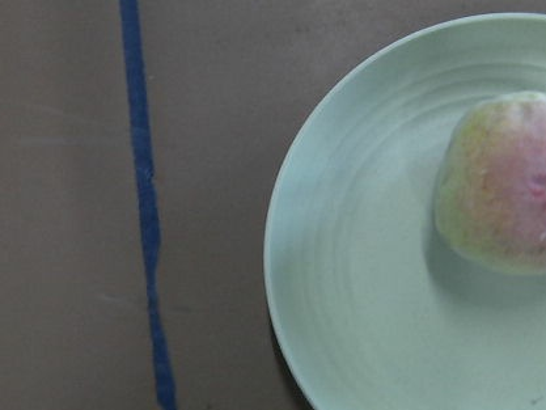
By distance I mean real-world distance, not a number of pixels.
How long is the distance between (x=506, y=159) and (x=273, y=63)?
139 millimetres

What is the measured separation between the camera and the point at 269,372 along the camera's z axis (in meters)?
0.300

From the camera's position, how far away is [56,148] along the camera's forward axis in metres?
0.326

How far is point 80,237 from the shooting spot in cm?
31.8

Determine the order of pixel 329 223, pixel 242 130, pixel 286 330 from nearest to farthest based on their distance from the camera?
pixel 286 330 → pixel 329 223 → pixel 242 130

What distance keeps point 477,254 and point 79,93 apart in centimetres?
22.0

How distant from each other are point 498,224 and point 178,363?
169 millimetres

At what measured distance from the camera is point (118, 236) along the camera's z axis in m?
0.317

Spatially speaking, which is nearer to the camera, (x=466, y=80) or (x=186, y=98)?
(x=466, y=80)

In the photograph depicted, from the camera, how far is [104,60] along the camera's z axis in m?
0.331

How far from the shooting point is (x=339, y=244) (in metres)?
0.295

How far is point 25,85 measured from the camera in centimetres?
33.3

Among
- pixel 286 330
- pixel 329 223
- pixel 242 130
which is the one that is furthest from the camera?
pixel 242 130

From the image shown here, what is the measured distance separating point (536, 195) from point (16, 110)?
263 millimetres

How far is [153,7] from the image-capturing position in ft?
1.090

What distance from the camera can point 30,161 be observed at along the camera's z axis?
32.7 cm

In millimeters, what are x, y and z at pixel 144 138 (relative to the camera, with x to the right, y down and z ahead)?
(-67, -35, 323)

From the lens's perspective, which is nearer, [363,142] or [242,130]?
[363,142]

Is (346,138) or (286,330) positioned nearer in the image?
(286,330)

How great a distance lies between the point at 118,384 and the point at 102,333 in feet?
0.089

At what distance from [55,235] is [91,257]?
0.023 metres

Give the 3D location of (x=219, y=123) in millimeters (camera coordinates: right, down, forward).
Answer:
(-28, -42, 320)

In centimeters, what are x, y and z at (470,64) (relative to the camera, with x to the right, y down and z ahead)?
(9.7, -6.9, 29.7)
